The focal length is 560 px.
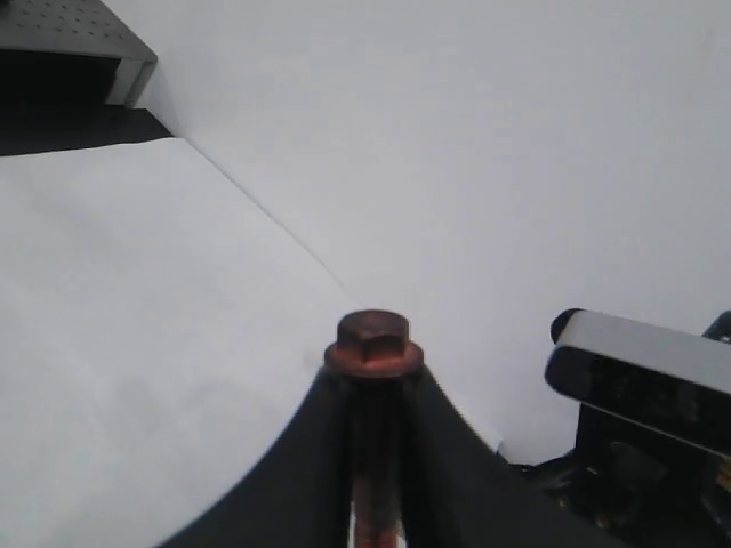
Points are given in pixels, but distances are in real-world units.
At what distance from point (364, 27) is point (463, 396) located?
1.451ft

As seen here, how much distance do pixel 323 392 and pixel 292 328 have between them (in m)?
0.504

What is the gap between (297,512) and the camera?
0.068 m

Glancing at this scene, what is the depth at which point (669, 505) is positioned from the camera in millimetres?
188

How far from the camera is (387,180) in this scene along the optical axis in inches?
25.57

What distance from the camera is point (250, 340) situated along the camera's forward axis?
544 mm

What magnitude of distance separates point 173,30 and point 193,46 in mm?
34

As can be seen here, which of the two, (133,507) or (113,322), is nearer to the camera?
(133,507)

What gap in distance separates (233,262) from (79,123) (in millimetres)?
229

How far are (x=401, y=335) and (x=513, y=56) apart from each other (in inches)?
20.53

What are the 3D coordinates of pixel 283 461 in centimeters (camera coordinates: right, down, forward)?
(-1.2, 3.0, 8.0)

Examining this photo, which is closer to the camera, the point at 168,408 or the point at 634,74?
the point at 168,408

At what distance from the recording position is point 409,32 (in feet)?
1.944

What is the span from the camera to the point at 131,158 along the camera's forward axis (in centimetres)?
63.2

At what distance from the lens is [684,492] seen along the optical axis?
18.7 cm

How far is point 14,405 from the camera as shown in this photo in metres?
0.369

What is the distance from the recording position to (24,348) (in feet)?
1.315

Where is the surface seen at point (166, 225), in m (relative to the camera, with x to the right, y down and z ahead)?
(-0.208, -0.025, 0.587)

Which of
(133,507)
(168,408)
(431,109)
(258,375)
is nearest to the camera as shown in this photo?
(133,507)

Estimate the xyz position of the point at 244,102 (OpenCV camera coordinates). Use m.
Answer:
(-0.147, -0.179, 0.687)

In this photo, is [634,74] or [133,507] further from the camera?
[634,74]

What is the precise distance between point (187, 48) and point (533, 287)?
49.9 cm

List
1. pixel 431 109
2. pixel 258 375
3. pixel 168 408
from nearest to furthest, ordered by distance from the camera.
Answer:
pixel 168 408 → pixel 258 375 → pixel 431 109
